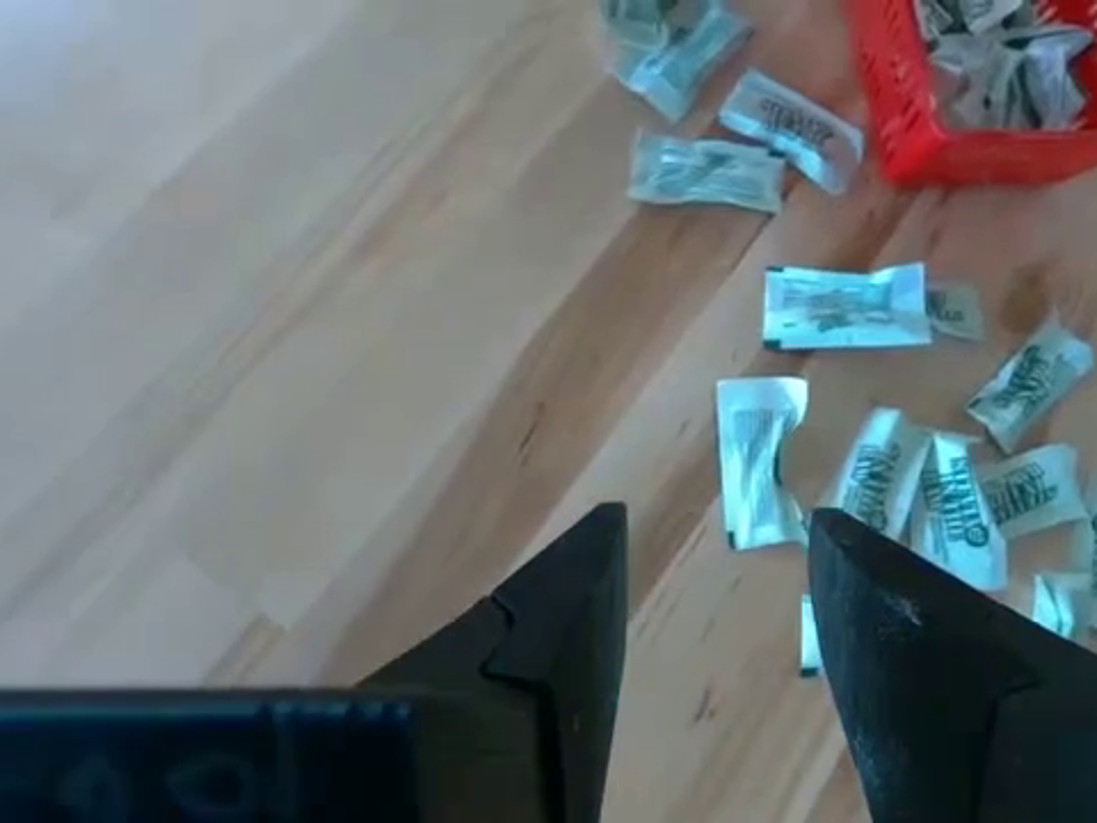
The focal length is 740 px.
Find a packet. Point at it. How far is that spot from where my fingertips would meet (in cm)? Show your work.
Where the fingertips would meet: pixel (730, 547), depth ≈ 11.0 cm
Packet: pixel (759, 401), depth ≈ 27.4 cm
Ahead = object depth - fingertip depth = 27.4 - 11.0 = 16.4 cm
Right of the fingertips ≈ 2.6 cm
Down from the fingertips ≈ -2.5 cm
Distance = sqrt(ahead^2 + right^2 + down^2) = sqrt(16.4^2 + 2.6^2 + (-2.5)^2) = 16.8 cm
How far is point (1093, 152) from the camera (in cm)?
28.8
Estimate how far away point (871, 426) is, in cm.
28.3
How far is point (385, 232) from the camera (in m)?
0.266
